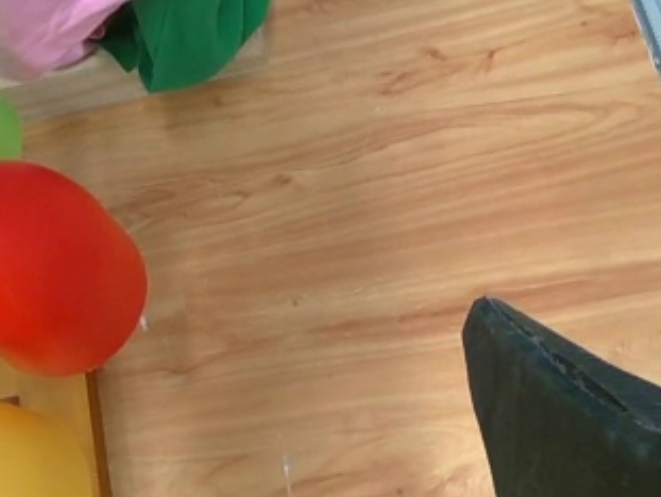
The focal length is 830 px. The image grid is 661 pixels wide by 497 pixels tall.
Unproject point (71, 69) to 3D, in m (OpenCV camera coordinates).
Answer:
(-0.186, -0.129, 0.578)

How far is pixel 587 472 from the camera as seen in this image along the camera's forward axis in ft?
0.334

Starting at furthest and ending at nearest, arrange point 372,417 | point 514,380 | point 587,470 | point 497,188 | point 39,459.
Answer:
point 497,188 > point 372,417 > point 39,459 > point 514,380 > point 587,470

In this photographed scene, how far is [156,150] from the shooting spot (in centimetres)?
60.4

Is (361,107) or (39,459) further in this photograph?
(361,107)

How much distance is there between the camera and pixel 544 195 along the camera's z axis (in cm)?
55.8

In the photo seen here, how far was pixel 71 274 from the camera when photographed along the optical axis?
0.320 metres

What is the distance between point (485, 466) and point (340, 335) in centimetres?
11.8

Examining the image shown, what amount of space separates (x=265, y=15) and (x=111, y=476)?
1.068ft

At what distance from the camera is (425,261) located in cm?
55.5

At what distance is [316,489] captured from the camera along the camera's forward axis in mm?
519

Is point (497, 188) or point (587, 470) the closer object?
point (587, 470)

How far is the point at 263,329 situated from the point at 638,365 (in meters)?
0.232

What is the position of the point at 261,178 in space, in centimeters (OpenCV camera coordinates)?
(-5.0, -5.0, 58.7)

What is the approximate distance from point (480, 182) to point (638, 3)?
0.190 meters

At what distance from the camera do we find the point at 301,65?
610mm

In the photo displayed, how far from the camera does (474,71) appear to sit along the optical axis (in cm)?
59.1

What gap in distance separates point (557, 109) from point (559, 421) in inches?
19.47

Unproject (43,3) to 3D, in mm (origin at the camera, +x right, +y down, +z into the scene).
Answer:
(-140, -120, 389)

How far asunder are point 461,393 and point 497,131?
0.589 ft

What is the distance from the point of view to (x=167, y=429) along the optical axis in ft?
1.775

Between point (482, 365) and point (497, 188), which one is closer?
point (482, 365)

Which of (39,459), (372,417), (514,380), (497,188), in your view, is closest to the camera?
(514,380)
